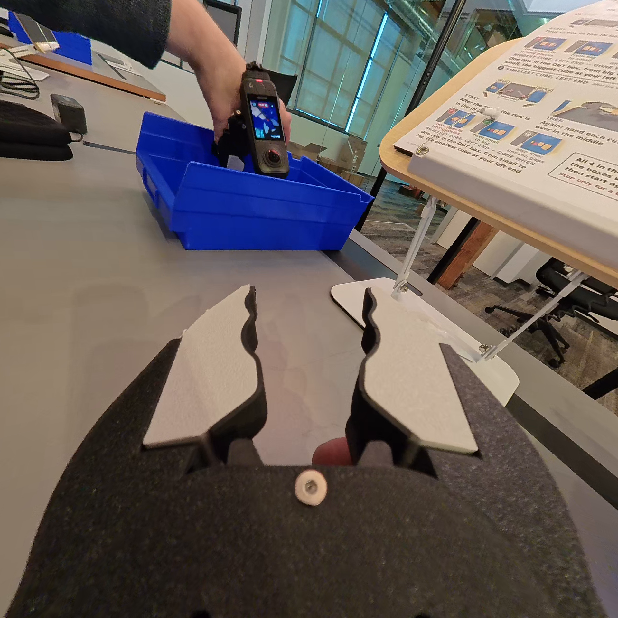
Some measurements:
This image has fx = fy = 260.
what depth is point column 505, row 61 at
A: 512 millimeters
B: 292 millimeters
B
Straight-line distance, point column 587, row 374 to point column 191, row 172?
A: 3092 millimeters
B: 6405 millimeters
A
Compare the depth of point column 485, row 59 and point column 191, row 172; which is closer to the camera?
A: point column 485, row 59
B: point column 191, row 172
B
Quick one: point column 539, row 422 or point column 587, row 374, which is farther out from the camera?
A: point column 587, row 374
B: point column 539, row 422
A
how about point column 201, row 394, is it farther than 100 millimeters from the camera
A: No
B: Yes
A
